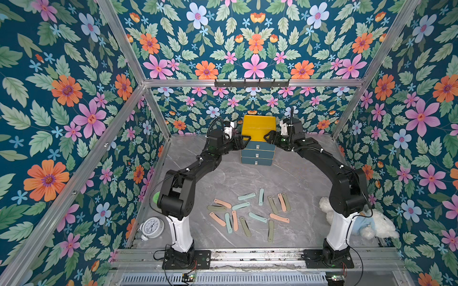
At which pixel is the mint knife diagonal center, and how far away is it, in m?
(251, 214), 0.878 m
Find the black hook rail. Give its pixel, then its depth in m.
(231, 84), 0.936 m
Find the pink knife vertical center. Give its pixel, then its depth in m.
(234, 212), 0.880 m
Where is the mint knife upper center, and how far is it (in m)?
(253, 194), 0.938 m
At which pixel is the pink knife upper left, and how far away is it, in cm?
(220, 201), 91.3 cm
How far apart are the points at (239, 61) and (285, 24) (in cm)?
25.6
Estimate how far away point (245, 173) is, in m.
1.031
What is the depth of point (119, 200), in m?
0.811
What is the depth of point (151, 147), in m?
1.075
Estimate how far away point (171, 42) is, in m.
0.805
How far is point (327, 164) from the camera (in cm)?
57.2
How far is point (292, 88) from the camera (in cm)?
99.8
